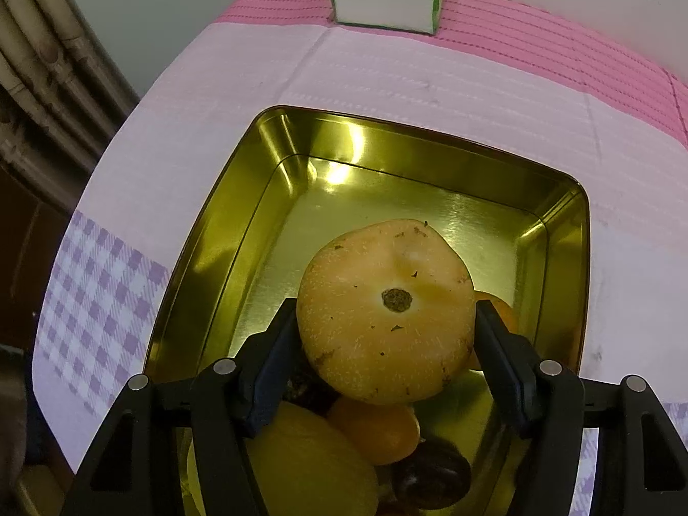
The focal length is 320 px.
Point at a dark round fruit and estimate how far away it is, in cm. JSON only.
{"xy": [434, 477], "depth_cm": 10.3}
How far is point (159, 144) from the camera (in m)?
0.197
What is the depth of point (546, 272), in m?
0.156
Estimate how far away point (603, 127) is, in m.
0.207
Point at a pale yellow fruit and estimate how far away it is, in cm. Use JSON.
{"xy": [386, 305], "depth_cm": 9.0}
